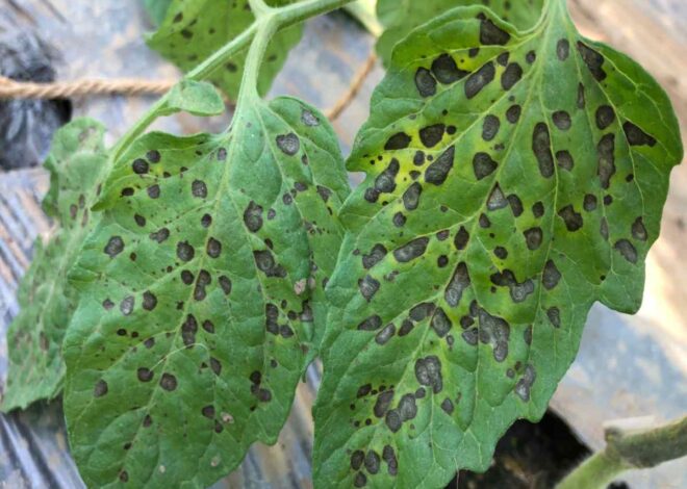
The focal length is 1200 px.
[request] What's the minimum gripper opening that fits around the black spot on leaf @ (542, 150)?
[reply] 0.3 cm
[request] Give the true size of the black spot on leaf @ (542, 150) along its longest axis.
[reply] 1.1 cm
